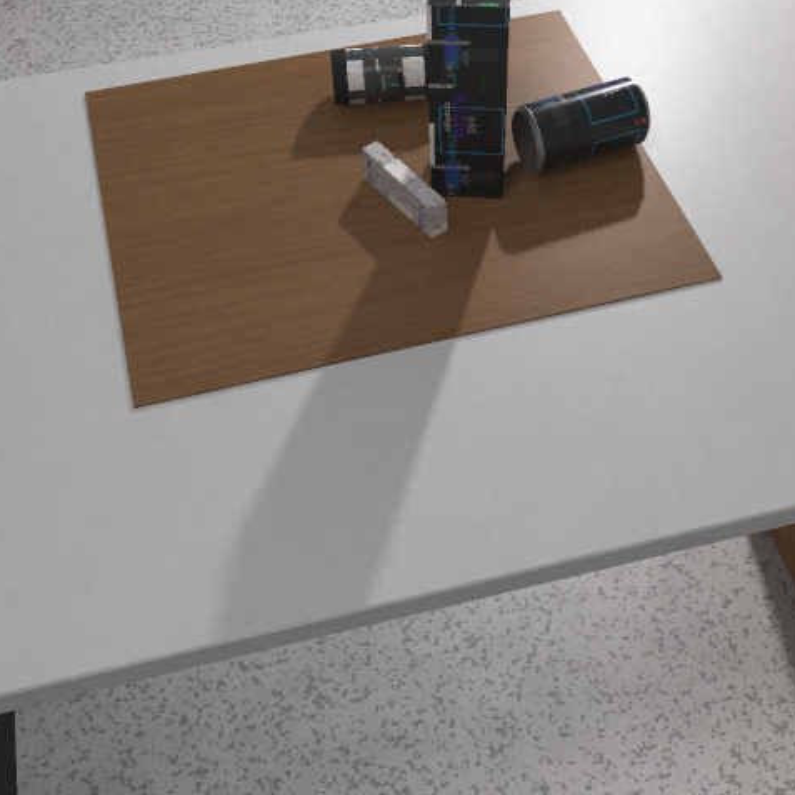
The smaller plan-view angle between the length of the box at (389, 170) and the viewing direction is 33 deg.
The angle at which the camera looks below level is 51 deg.
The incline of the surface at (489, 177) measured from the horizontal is 90 deg.
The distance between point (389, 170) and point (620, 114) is 22.9 cm.
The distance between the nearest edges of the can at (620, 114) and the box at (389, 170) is 10.6 cm.
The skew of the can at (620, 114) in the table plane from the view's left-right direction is 21 deg.
